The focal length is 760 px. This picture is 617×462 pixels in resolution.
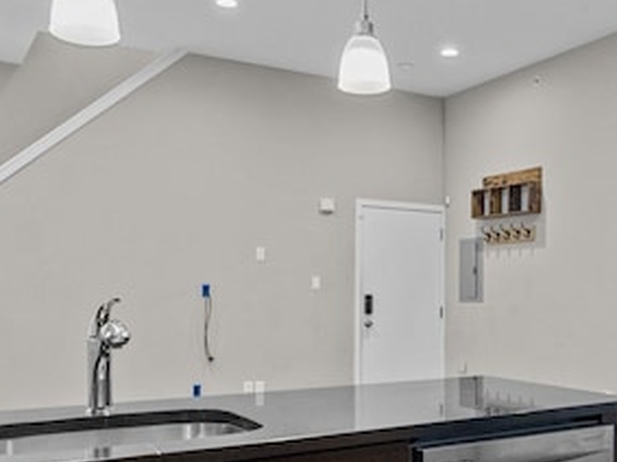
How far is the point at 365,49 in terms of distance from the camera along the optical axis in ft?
8.73

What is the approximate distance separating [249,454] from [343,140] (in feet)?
19.0

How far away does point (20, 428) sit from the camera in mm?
1741

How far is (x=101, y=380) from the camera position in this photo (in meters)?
1.90

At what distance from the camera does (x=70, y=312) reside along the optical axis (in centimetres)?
607

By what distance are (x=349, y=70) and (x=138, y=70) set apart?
480 cm

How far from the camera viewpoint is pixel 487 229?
6700 mm

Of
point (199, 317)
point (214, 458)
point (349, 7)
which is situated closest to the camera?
point (214, 458)

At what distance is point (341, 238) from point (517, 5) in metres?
2.69

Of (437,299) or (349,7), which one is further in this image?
(437,299)

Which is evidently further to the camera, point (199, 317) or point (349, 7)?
point (199, 317)

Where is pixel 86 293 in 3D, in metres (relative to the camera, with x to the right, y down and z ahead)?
(-1.66, 0.49, 6.13)

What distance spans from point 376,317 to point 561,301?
6.06 ft

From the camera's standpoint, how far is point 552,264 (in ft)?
19.5

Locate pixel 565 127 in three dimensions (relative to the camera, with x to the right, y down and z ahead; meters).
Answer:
(2.04, -0.82, 5.87)

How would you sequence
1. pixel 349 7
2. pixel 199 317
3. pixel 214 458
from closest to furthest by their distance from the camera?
pixel 214 458
pixel 349 7
pixel 199 317

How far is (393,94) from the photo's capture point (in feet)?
24.0

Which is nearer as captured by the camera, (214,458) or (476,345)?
(214,458)

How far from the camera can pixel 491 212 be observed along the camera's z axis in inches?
258

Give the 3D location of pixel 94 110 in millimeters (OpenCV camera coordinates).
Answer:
(-1590, -904, 6266)

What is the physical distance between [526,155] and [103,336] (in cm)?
507

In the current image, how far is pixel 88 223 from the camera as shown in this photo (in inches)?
243

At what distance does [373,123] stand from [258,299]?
1.97m
